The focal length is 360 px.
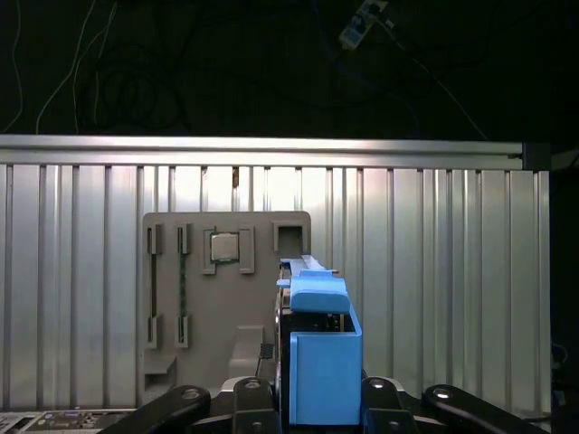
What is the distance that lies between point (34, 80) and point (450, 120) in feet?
5.007

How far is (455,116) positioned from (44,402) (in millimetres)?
1447

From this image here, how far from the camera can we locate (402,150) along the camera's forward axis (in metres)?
0.468

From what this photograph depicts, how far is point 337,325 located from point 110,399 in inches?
17.59

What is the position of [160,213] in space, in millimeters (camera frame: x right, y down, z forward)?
(-159, -10, 440)

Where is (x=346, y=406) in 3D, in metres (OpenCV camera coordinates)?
(0.017, 0.054, 0.103)

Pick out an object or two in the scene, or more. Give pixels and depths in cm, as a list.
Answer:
- ribbed metal table (433, 272): 47.0 cm
- disk (320, 348): 10.4 cm
- grey holder plate (182, 297): 43.8 cm

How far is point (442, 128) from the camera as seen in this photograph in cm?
134.5

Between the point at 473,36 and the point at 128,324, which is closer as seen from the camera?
the point at 128,324

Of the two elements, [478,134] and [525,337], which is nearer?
[525,337]

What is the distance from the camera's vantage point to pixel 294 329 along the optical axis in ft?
0.362

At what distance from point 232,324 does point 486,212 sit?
0.364 metres

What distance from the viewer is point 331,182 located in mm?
464

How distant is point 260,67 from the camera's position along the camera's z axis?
51.10 inches

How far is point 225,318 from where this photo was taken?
443mm

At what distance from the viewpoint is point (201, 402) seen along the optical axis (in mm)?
99

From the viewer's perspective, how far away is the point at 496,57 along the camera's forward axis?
1.360 meters

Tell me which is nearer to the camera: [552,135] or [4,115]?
[4,115]
